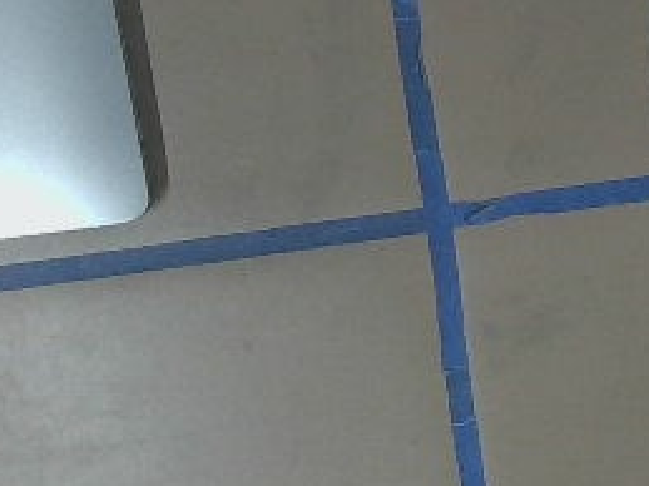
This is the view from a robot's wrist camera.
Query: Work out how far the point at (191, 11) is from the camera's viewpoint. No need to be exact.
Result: around 443 mm
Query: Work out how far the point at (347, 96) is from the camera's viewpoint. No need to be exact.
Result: around 445 mm
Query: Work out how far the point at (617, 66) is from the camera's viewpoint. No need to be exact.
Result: around 434 mm
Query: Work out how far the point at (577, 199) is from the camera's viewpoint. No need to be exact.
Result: around 445 mm
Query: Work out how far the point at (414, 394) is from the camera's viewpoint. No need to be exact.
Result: around 466 mm
